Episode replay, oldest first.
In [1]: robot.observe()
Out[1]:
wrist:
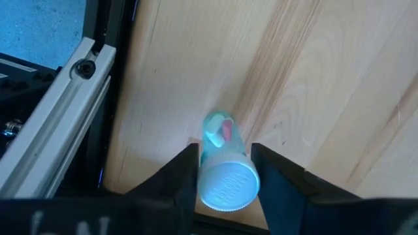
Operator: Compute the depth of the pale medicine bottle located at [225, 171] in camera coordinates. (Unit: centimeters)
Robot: Somewhere near 8.3 cm.
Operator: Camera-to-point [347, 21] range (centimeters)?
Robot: Maybe 12.4 cm.
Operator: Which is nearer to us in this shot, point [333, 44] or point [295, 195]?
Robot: Point [295, 195] sits closer.
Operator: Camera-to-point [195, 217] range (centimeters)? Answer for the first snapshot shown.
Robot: It's 16.9 cm away.
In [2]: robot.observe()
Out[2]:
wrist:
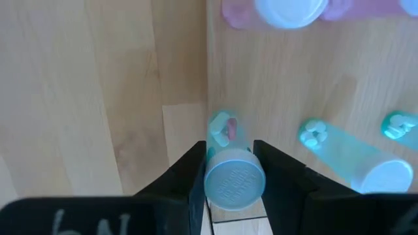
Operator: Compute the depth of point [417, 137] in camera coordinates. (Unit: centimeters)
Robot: It's about 14.1 cm away.
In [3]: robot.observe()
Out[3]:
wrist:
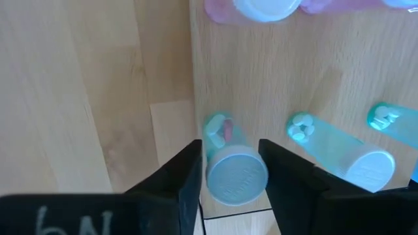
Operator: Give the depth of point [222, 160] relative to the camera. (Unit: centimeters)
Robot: Looks like 8.4 cm.
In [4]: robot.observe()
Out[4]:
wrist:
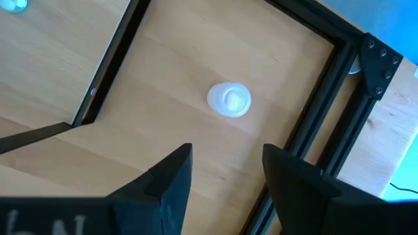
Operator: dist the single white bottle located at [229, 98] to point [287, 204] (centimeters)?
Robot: It comes to 12.6 cm.
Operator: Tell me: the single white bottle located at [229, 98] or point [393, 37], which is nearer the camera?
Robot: It's the single white bottle located at [229, 98].
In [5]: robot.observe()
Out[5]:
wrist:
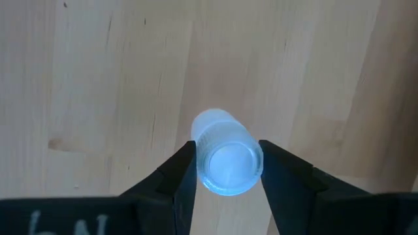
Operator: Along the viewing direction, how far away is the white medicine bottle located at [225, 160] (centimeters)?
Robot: The white medicine bottle located at [225, 160] sits about 9.7 cm away.
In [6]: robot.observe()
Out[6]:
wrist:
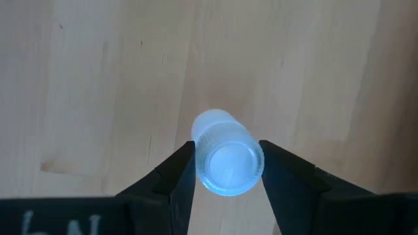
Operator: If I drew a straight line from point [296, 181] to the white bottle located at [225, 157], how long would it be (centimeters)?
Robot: They're about 3.5 cm apart.
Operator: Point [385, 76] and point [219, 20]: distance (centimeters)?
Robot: About 14.3 cm apart.
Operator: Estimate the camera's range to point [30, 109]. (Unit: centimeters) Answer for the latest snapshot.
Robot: 15.3 cm, roughly.
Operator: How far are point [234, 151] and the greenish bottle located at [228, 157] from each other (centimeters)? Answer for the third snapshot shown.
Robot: Approximately 0.4 cm.
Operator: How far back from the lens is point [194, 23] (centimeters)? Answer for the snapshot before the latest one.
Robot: Somewhere near 15.6 cm.
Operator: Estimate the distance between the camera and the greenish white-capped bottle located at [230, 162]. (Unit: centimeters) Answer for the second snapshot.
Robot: Roughly 8.4 cm from the viewpoint.
